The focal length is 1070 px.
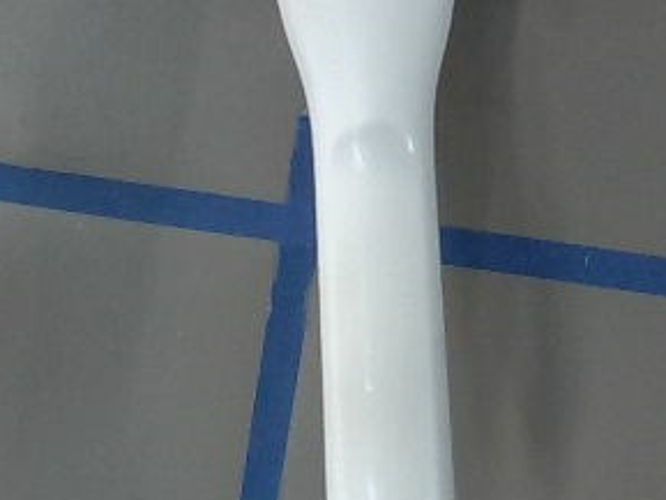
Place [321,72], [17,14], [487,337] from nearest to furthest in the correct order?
[321,72]
[17,14]
[487,337]

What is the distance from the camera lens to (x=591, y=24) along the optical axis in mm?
247

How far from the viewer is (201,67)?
0.25 metres

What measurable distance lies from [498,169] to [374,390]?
8.4cm

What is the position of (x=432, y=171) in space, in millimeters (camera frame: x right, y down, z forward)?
(19, -15, 200)

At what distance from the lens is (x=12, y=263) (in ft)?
0.86

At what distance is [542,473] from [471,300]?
1.98 inches

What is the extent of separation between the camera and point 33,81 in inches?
9.83

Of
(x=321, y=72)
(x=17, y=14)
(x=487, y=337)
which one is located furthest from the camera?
(x=487, y=337)

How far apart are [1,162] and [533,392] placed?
5.61 inches

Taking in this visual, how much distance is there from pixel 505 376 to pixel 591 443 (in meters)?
0.03

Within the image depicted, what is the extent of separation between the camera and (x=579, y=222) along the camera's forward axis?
0.855 feet

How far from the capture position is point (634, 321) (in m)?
0.27

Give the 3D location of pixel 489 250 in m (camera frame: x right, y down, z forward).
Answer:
(0.038, 0.000, 0.262)

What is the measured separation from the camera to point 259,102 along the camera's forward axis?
0.824 ft

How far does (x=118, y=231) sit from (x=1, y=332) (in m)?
0.04

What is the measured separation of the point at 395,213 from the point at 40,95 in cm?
10.2

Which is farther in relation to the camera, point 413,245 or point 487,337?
point 487,337

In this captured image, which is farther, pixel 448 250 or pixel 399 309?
pixel 448 250

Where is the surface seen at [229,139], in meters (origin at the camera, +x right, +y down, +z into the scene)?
(-0.025, -0.026, 0.253)

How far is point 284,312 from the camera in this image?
265mm

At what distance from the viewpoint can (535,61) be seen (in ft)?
0.82

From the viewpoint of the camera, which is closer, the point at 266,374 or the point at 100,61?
the point at 100,61
